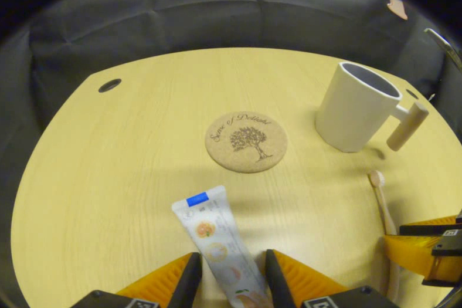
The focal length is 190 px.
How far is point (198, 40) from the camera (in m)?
0.45
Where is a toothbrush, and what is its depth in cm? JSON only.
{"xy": [377, 179], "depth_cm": 18.1}
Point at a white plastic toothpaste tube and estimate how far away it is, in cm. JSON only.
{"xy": [203, 210], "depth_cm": 16.6}
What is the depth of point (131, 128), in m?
0.24
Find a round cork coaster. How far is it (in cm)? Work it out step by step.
Position in the image: (244, 138)
Edges: (205, 142), (286, 142)
Size in the image = 286 − 205 = 81 px
Actual size ≈ 9.7 cm
Distance = focal length × actual size ÷ size in the image = 190 × 9.7 ÷ 81 = 22.8 cm
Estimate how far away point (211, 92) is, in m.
0.27
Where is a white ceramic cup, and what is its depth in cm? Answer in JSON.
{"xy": [362, 96], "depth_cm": 13.1}
